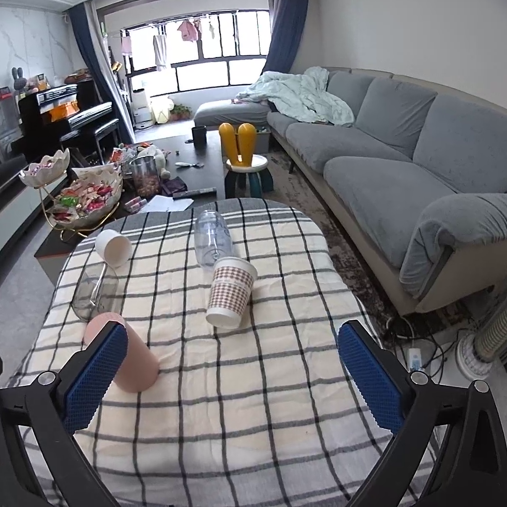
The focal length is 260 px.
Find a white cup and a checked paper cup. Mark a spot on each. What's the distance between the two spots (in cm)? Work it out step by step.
White cup: at (113, 246), depth: about 47.8 cm
Checked paper cup: at (234, 276), depth: about 37.9 cm
Offset in the image plane: about 24.5 cm
Depth offset = 47.8 - 37.9 = 9.9 cm
Distance = sqrt(offset in the image plane^2 + depth offset^2) = sqrt(24.5^2 + 9.9^2) = 26.4 cm
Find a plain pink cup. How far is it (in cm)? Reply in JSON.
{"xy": [136, 375], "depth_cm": 28.5}
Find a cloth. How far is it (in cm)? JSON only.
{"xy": [253, 415], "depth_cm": 27.3}
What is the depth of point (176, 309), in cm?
41.6
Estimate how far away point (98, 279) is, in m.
0.417
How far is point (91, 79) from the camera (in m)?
2.490
